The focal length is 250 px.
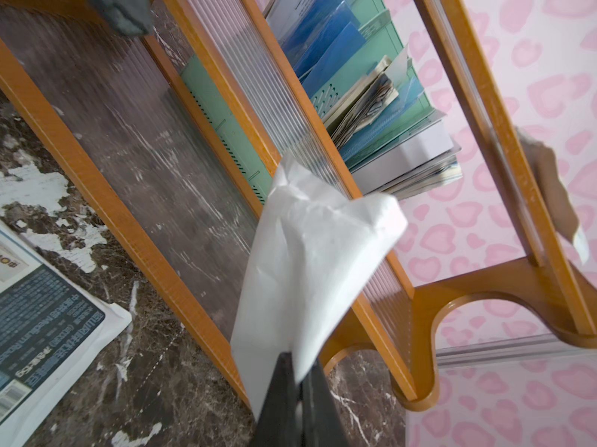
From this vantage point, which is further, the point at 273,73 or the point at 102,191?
the point at 273,73

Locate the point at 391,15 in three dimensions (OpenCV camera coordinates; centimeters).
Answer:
(16.6, -34.7, 45.1)

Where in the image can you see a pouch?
[312,263]

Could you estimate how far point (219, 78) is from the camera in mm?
196

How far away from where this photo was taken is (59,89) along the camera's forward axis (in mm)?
236

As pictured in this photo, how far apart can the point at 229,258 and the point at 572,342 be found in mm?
340

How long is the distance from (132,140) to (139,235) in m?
0.117

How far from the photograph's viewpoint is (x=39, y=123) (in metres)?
0.194

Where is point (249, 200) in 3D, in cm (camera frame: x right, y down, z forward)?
(-7.4, -3.2, 38.0)

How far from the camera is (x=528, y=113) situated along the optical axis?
45.0cm

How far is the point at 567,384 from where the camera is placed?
0.509m

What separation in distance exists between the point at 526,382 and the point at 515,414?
0.074 metres

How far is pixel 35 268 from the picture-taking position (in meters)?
0.171

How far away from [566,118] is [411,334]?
1.523 feet

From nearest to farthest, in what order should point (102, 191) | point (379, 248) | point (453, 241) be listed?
1. point (379, 248)
2. point (102, 191)
3. point (453, 241)

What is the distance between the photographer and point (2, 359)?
0.484ft

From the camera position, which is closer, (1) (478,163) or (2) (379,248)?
(2) (379,248)

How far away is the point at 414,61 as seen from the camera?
466 mm
